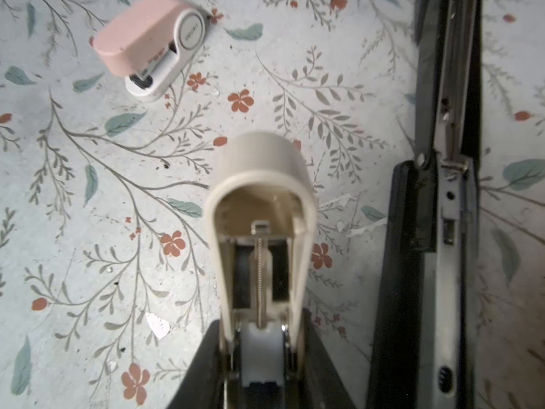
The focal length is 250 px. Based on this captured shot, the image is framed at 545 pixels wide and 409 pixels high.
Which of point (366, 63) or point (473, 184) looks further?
point (366, 63)

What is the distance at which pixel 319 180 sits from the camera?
0.151 meters

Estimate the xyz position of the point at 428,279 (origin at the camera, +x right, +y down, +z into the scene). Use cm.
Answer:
(6.9, 3.1, 11.5)

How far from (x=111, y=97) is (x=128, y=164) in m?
0.051

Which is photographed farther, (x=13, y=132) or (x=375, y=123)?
(x=13, y=132)

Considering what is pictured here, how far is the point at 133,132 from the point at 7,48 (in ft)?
0.457

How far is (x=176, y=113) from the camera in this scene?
16.6 cm

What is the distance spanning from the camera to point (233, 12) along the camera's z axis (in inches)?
6.88

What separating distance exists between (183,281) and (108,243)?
0.055 m

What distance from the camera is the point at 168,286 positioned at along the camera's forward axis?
0.148 meters

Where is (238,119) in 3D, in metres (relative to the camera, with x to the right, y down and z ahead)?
(-0.023, -0.053, 0.161)

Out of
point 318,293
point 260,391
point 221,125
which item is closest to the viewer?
point 260,391

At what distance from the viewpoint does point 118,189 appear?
6.33 inches

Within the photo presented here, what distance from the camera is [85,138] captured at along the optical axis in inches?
6.65

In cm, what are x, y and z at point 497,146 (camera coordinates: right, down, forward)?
(12.7, -3.1, 14.5)

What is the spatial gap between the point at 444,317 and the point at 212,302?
0.113 meters

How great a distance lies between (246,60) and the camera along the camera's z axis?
0.550 ft

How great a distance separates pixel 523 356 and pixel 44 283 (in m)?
0.269

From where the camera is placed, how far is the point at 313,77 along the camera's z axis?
0.161 metres

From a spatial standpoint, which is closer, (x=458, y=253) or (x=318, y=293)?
(x=458, y=253)

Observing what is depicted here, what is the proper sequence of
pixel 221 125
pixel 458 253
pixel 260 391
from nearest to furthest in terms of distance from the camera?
pixel 260 391 < pixel 458 253 < pixel 221 125

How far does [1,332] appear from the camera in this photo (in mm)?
152

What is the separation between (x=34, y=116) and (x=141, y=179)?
0.102m
